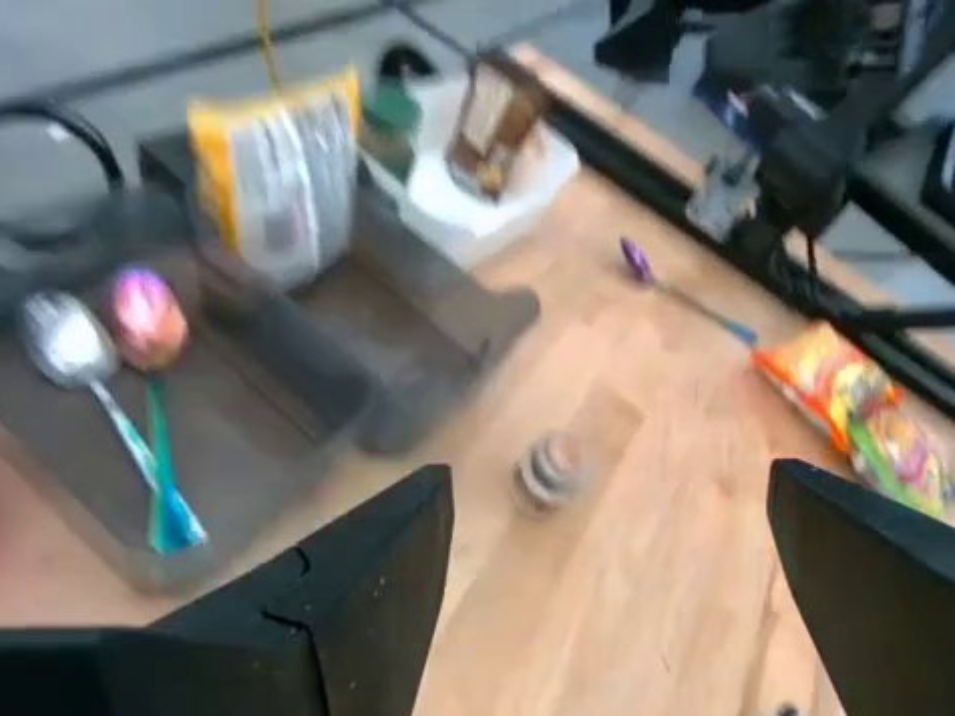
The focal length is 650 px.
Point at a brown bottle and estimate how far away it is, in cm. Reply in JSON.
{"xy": [503, 107], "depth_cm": 57.3}
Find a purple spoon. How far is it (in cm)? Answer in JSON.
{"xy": [636, 260], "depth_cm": 63.4}
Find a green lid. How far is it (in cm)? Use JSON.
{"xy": [391, 109], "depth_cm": 49.2}
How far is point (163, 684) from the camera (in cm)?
4.0
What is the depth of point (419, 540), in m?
0.086
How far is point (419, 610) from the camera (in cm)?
8.8
